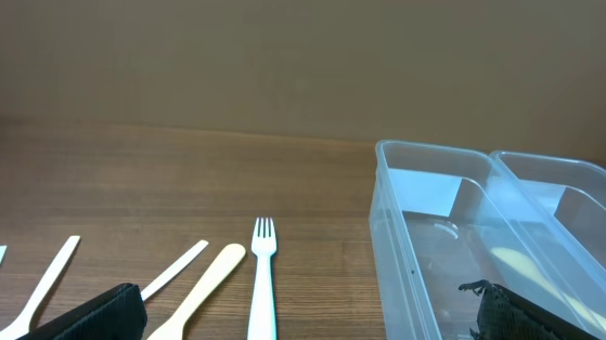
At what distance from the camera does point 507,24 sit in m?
0.54

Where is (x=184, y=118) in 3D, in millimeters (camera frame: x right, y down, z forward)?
(-199, -87, 599)

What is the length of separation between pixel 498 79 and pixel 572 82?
0.14 metres

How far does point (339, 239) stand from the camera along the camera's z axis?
1.277ft

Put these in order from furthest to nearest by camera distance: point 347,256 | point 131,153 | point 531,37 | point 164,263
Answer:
point 531,37 > point 131,153 > point 347,256 > point 164,263

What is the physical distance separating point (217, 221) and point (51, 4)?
1.331 feet

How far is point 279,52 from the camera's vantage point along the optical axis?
0.55 m

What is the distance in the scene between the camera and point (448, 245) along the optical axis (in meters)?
0.40

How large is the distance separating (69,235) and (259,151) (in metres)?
0.28

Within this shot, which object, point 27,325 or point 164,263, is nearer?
point 27,325

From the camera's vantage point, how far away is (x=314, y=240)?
0.38 m

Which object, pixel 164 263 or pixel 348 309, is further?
pixel 164 263

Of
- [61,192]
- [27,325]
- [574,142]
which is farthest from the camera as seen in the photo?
[574,142]

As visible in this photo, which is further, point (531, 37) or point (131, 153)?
point (531, 37)

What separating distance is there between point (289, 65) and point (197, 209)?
0.28 metres

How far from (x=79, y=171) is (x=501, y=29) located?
25.30 inches

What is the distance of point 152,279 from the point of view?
314mm

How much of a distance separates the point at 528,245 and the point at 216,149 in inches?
16.69

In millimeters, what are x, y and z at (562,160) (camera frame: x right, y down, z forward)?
(305, -11, 401)

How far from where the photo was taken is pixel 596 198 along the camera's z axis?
1.255 ft

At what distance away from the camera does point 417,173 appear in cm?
40.7

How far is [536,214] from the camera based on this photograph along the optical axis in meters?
0.31

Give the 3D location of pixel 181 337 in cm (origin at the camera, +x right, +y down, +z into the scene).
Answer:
(-9.2, 12.7, 26.6)
